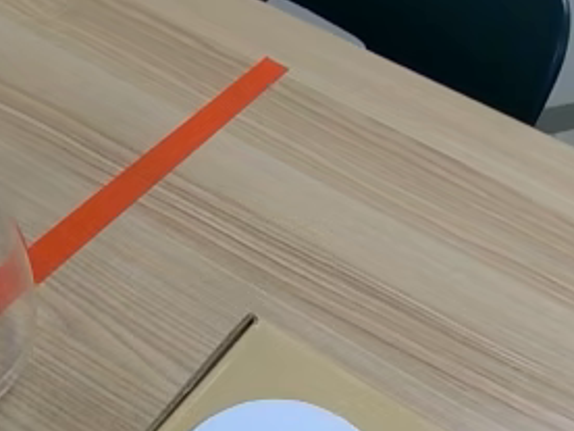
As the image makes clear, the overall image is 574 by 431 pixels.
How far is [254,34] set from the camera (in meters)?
0.598

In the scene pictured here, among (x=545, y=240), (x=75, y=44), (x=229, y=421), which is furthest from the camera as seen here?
(x=75, y=44)

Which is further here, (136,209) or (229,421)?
(136,209)

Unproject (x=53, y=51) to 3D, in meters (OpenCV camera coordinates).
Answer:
(-0.155, -0.110, 0.548)

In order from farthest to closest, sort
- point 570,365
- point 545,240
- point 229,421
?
point 545,240 → point 570,365 → point 229,421

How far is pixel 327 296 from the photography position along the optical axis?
0.435 meters

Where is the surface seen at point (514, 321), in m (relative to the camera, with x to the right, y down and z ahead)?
(0.125, 0.058, 0.441)

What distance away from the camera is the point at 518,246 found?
1.582ft

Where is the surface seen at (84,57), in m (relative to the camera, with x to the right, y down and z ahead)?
(-0.135, -0.106, 0.550)

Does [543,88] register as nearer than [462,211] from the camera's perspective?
No

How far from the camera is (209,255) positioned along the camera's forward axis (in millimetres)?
444

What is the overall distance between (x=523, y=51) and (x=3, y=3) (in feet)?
1.238

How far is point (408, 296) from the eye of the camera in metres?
0.442

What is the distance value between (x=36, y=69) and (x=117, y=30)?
7.1cm

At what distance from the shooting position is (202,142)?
507mm

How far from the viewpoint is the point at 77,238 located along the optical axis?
0.441 metres

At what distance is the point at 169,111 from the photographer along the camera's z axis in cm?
52.3

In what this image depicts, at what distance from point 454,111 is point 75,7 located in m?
0.281

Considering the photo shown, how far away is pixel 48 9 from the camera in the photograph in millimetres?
581

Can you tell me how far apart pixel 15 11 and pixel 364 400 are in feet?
1.408

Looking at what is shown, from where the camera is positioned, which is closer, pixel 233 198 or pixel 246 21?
pixel 233 198

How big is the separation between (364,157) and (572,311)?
0.159m

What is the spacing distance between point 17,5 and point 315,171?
0.829 feet
